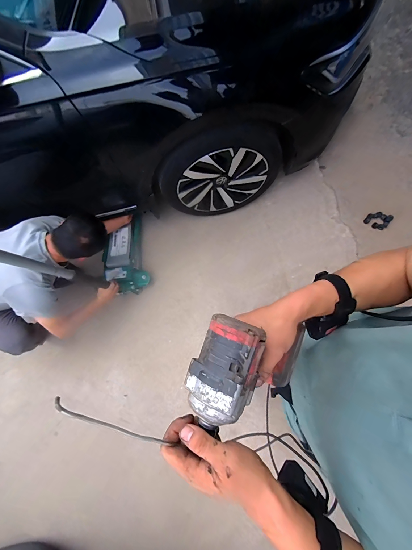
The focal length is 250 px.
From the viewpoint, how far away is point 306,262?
4.637 feet

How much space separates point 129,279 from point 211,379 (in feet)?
3.987

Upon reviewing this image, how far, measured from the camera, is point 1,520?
45.23 inches

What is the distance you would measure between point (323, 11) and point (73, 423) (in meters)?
2.071

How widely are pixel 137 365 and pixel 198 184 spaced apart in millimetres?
1026

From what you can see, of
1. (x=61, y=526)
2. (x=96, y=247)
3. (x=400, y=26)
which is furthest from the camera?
(x=400, y=26)

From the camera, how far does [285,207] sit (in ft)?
4.925

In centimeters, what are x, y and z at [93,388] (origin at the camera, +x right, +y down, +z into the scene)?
(-60.9, 61.5, 134.6)

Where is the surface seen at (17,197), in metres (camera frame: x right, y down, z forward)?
(-0.963, -0.396, 1.276)

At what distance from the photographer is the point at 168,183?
1.214 meters

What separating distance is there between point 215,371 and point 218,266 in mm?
1248

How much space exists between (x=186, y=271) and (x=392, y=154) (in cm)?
139.2

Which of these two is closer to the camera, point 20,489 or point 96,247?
point 96,247

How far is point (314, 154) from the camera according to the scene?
1315 mm

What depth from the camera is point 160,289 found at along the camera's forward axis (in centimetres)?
145.2

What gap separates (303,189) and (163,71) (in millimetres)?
982

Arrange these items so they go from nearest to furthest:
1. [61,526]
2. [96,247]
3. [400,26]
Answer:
[96,247] → [61,526] → [400,26]

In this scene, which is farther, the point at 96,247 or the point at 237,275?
the point at 237,275

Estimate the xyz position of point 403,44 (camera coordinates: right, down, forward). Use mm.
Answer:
(1271, -1486, 1606)

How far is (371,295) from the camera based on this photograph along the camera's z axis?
14.57 inches

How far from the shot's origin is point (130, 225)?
1.488m

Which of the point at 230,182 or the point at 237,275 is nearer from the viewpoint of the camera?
the point at 230,182

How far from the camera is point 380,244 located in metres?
1.344
